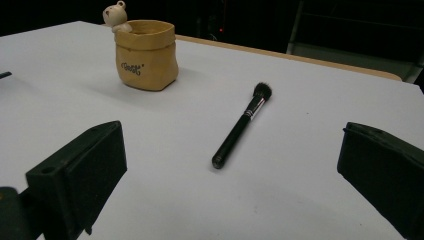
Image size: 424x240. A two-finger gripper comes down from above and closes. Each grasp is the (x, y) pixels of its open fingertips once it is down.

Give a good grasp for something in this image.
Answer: [[230, 119], [260, 127]]

